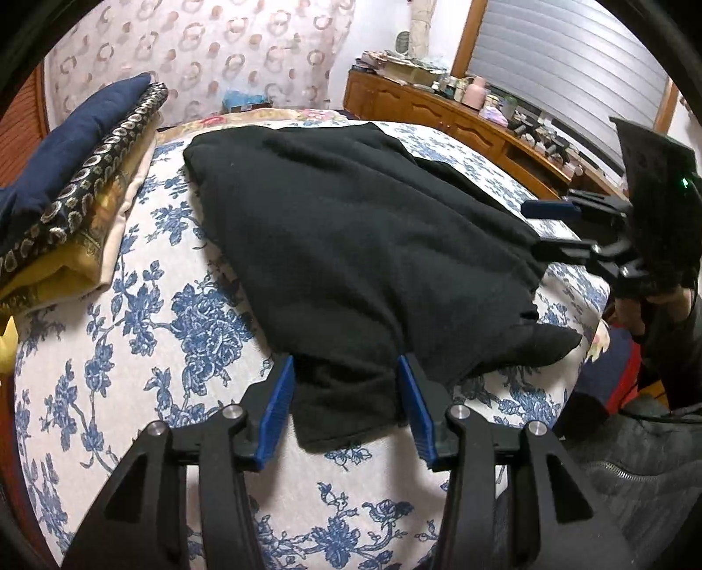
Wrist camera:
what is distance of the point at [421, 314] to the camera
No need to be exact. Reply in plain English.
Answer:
14 cm from the camera.
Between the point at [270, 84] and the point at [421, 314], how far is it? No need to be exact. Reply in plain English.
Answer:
My estimate is 215 cm.
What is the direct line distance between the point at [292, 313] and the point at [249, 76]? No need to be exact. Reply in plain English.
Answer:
Approximately 211 cm.
